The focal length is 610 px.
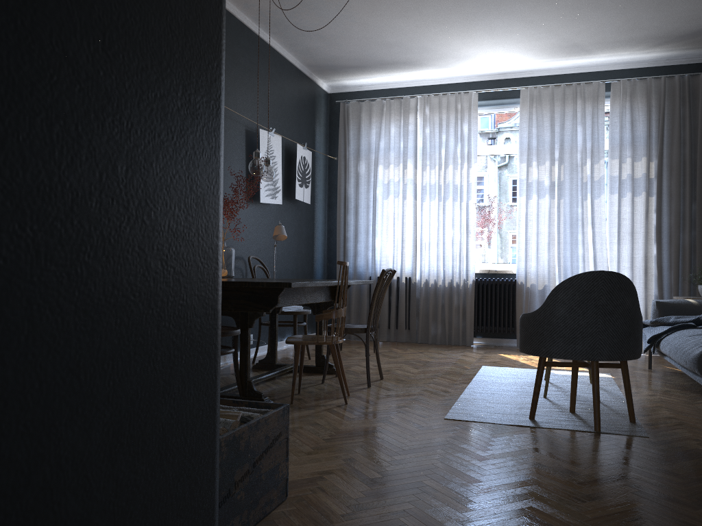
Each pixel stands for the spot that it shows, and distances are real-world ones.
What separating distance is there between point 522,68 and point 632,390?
380 cm

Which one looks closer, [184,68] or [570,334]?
[184,68]

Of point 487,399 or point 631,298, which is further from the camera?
point 487,399

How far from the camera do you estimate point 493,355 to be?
591 cm

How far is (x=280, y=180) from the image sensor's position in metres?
5.84

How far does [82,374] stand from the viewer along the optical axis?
1.05 metres

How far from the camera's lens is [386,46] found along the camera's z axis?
5.95m

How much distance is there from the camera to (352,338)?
23.1ft

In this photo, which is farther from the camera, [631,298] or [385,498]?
[631,298]

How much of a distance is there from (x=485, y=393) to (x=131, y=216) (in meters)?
3.22

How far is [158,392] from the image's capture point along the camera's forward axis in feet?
4.13

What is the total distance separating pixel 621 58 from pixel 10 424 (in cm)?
664

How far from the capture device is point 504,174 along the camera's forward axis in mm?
6906

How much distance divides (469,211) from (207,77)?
5.43 meters

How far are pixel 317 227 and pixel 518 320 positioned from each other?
8.14ft

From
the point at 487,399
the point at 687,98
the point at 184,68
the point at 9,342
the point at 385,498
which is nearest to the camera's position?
the point at 9,342

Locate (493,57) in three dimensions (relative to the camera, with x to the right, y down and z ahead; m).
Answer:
(1.45, -2.20, 6.21)

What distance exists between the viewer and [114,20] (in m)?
1.12

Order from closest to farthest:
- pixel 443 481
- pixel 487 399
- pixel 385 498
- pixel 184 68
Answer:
pixel 184 68 < pixel 385 498 < pixel 443 481 < pixel 487 399

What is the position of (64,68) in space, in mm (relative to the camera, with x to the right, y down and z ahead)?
(-474, -339, 1006)

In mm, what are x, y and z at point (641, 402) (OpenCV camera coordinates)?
(1807, 808, 3783)

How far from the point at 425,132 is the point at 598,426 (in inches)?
174

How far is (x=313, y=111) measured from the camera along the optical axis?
690 centimetres
